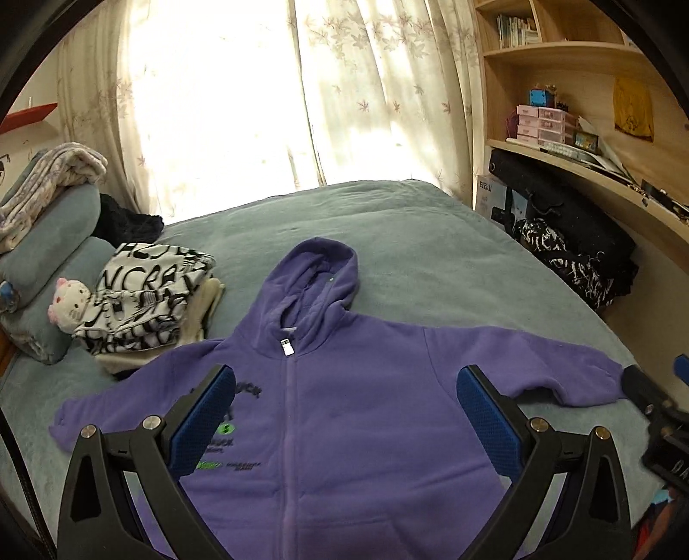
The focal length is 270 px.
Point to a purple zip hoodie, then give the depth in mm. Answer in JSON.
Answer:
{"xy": [344, 409], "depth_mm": 340}

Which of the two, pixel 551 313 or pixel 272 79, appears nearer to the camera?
pixel 551 313

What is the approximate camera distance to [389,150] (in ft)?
3.708

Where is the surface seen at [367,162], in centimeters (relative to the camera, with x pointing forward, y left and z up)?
(115.5, -10.6, 62.9)

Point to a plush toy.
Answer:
(69, 301)

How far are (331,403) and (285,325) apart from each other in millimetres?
181

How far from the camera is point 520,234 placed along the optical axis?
897mm

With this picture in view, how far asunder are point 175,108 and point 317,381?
1.355 metres

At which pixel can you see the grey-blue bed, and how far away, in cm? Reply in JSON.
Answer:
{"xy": [409, 241], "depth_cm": 69.3}

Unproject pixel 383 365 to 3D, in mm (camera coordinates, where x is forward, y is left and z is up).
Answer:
(395, -59, -107)

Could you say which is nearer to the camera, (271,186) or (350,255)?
(350,255)

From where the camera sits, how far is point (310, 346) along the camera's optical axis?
0.440 metres

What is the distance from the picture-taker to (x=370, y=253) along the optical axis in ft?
2.186

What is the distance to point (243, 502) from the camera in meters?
0.229

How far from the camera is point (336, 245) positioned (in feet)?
1.901

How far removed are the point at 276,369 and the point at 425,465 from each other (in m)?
0.266

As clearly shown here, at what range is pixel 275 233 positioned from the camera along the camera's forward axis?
80.8cm

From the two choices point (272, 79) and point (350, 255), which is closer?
point (350, 255)

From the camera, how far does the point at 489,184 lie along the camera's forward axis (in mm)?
1085

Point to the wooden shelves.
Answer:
(581, 172)

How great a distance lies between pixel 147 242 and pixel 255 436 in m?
1.045
